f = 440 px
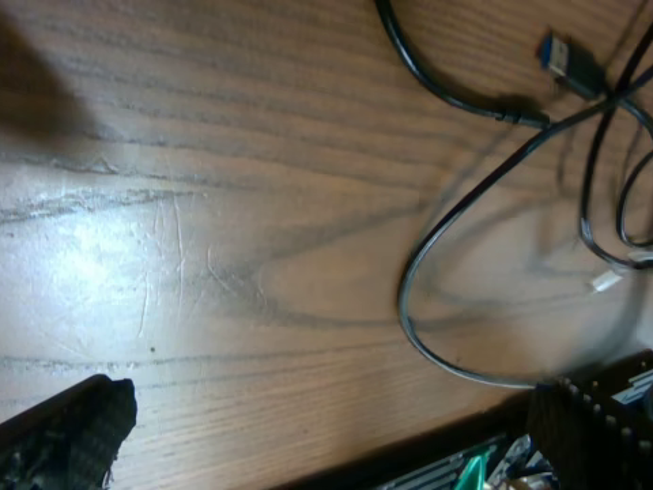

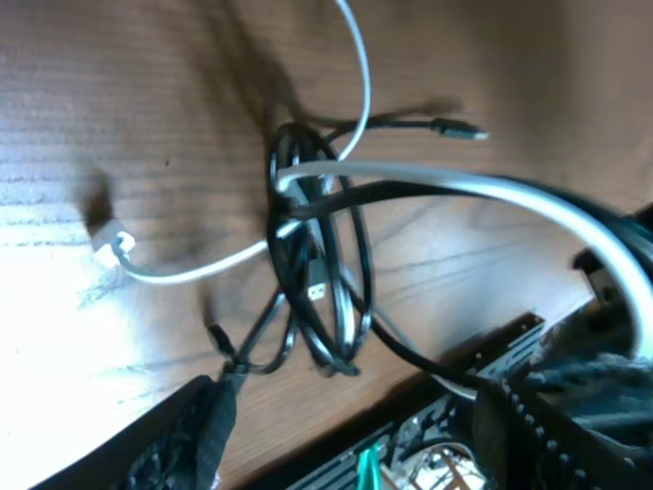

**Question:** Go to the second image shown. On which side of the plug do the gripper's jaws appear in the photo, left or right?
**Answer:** right

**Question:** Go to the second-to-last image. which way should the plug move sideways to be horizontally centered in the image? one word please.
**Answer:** left

